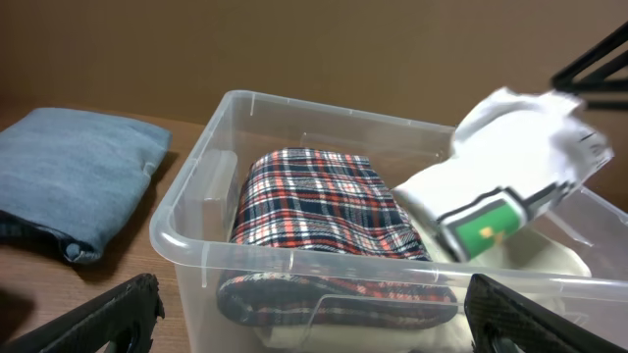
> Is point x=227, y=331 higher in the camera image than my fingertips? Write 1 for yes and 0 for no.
0.
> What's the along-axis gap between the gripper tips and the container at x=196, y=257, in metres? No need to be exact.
It's 0.05 metres.
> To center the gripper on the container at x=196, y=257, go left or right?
Going by the photo, left.
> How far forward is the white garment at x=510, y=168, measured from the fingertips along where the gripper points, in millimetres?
195 millimetres more.
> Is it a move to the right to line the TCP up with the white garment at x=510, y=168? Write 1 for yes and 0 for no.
1
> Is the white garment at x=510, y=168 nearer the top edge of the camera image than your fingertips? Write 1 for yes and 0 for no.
1.
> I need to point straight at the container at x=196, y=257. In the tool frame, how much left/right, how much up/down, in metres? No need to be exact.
You'd move 0.06 metres left and 0.03 metres down.
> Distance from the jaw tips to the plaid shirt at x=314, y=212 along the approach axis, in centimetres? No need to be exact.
16 centimetres in the pointing direction.
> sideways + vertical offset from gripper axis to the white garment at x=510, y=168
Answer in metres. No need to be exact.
It's 0.18 metres right and 0.05 metres down.
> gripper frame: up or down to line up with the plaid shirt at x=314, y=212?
Move the gripper down.
